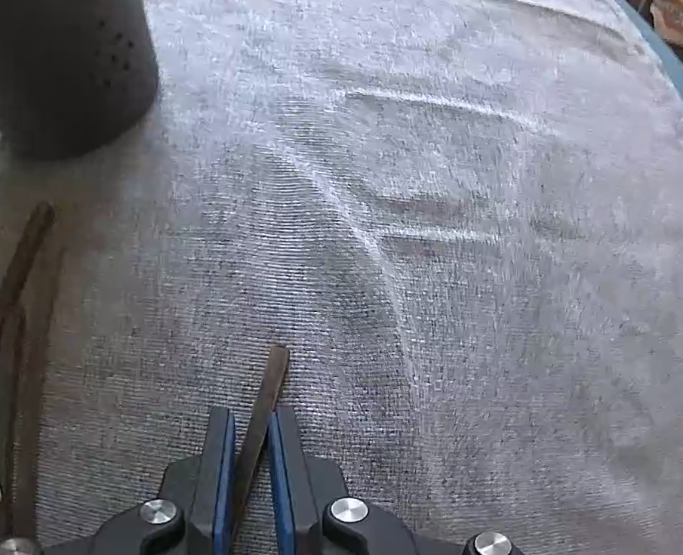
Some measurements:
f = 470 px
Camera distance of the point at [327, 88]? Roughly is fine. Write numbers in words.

one hundred eighty-six millimetres

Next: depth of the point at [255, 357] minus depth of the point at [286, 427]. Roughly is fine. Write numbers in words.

twenty-two millimetres

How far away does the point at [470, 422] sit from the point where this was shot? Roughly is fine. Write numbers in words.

one hundred thirty-six millimetres

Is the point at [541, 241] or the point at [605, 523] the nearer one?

the point at [605, 523]

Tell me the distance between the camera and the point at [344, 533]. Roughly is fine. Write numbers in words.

seventy-five millimetres

